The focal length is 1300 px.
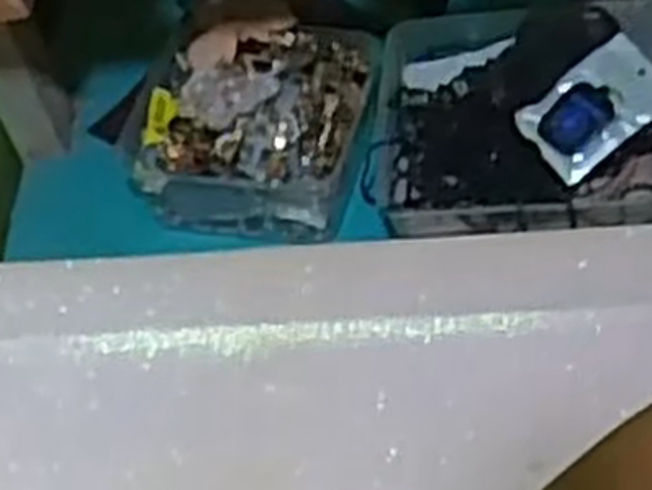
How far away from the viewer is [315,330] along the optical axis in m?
0.699

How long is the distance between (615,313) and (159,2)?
57.1cm

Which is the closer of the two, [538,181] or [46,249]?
[538,181]

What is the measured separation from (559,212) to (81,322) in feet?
1.000

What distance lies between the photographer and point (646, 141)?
84.1 cm

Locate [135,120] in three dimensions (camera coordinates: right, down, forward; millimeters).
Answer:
(-133, -87, 931)

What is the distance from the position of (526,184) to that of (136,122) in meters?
0.284

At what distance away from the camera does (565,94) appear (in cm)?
85.8

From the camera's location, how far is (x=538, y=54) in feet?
2.943

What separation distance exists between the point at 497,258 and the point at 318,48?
0.922 ft

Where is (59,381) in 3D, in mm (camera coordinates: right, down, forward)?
(-140, 72, 705)

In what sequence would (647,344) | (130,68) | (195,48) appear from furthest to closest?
1. (130,68)
2. (195,48)
3. (647,344)

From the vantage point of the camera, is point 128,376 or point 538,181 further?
point 538,181

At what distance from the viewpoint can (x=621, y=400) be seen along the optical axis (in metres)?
0.662

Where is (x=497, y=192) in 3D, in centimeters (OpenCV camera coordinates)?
(11.0, -3.4, 83.2)

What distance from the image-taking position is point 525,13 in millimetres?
928

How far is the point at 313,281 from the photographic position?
2.355ft

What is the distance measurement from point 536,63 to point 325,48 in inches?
5.95

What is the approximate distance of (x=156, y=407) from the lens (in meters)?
0.688

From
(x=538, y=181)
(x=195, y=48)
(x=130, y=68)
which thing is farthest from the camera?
(x=130, y=68)

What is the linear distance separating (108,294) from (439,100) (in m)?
0.312

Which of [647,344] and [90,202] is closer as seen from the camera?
[647,344]

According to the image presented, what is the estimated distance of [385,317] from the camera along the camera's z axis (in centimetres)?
70.0
